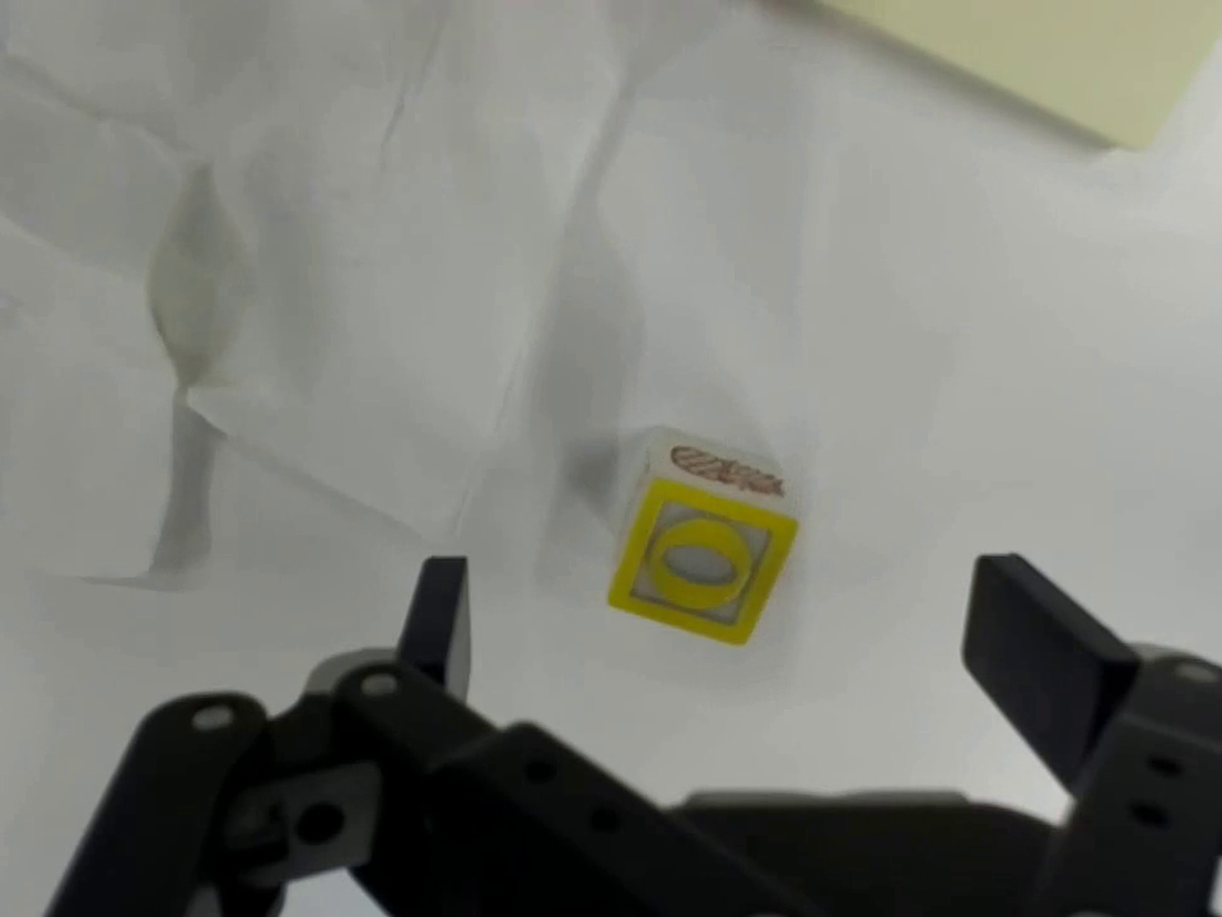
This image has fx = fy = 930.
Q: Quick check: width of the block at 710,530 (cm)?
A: 3.2 centimeters
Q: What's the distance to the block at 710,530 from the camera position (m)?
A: 0.181 meters
